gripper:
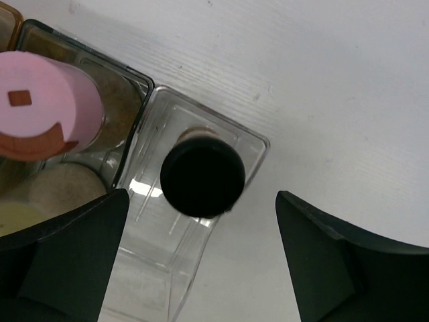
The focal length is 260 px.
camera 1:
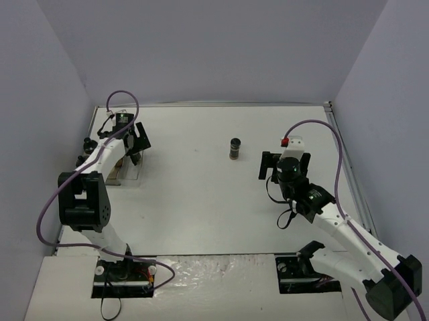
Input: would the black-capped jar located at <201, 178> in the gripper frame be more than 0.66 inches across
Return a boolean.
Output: True
